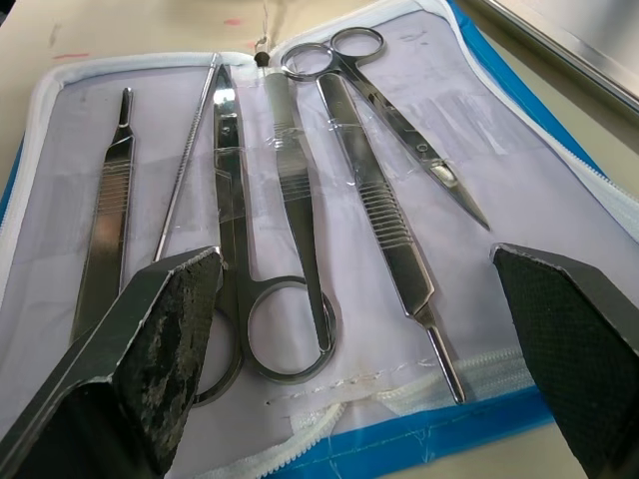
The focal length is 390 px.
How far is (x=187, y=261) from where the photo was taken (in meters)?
0.089

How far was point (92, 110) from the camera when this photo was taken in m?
0.152

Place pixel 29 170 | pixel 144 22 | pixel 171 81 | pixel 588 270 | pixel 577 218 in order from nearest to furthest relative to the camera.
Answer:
1. pixel 588 270
2. pixel 577 218
3. pixel 29 170
4. pixel 171 81
5. pixel 144 22

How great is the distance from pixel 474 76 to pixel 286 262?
4.08 inches

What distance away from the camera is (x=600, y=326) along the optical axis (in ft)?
0.199

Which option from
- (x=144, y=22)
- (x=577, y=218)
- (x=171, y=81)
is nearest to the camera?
(x=577, y=218)

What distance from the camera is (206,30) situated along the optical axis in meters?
0.187

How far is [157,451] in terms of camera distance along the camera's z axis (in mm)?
63

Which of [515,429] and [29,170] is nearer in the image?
[515,429]

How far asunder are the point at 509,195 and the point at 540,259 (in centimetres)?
3.9

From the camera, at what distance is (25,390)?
0.297ft

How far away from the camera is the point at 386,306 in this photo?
0.320 ft

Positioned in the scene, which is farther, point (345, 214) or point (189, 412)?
point (345, 214)

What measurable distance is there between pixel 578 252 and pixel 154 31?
8.00 inches

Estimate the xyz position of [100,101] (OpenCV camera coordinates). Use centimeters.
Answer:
(-8.8, -5.5, 15.5)

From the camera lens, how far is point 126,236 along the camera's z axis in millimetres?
116

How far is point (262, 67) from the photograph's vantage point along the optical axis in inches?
6.55

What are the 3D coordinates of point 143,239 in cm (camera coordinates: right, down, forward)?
(-5.2, 0.0, 11.5)

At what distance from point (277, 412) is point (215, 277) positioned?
0.115 ft

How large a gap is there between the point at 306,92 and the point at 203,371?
11.1 cm

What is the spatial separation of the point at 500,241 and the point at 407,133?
4.9cm

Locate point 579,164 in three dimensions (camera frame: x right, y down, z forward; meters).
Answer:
(0.077, -0.022, 0.115)
